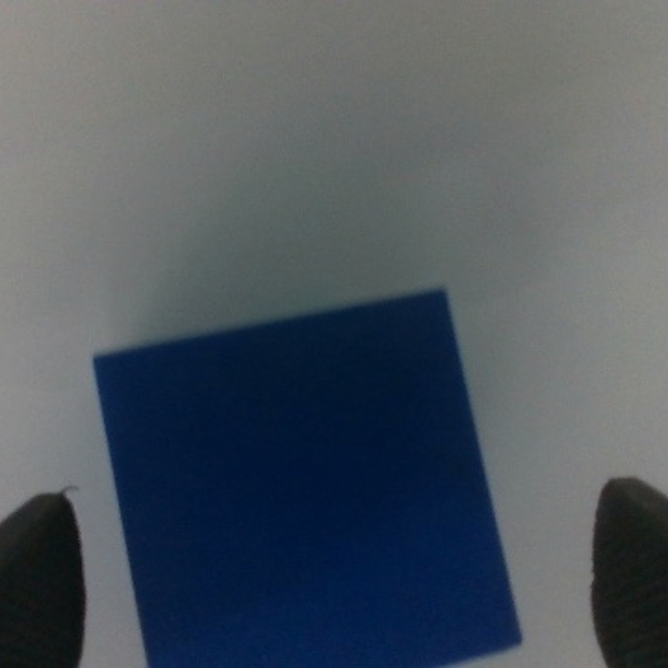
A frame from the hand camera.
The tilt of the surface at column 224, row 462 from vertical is 87 deg.
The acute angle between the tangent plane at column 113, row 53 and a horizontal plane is 0 deg.
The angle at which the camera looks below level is 81 deg.
